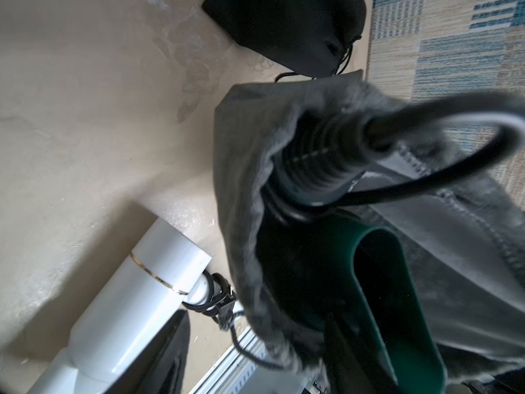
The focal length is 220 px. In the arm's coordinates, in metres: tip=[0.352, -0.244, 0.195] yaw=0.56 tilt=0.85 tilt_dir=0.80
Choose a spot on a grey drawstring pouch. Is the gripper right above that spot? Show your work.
Grey drawstring pouch: at (501, 282)
Where the gripper would land: (118, 214)
Offset right in the picture ≈ 0.067 m
Offset up in the picture ≈ 0.016 m (measured in the arm's xy plane; from this camera angle, the point appears below the landing spot)
Picture right, in the arm's axes = (cos(yaw), sin(yaw)) = (cos(0.56), sin(0.56)) = (0.847, 0.531)
Picture up, in the arm's axes = (-sin(yaw), cos(yaw)) = (-0.531, 0.847)
Move = offset right × picture right + offset up × picture up = 0.067 × (0.847, 0.531) + 0.016 × (-0.531, 0.847) = (0.048, 0.049) m
Goal = tip + move = (0.352, -0.244) + (0.048, 0.049) = (0.400, -0.195) m
Length of the move = √(0.048² + 0.049²) = 0.069 m
Lined up (within 0.02 m)? 0.069 ≥ 0.02, so no
